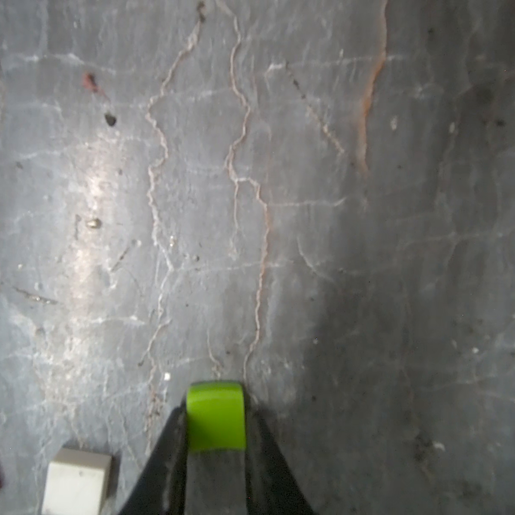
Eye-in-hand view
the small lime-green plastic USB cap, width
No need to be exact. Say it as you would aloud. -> two centimetres
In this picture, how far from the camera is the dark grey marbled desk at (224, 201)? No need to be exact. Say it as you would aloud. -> nine centimetres
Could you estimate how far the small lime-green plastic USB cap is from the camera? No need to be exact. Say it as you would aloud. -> nine centimetres
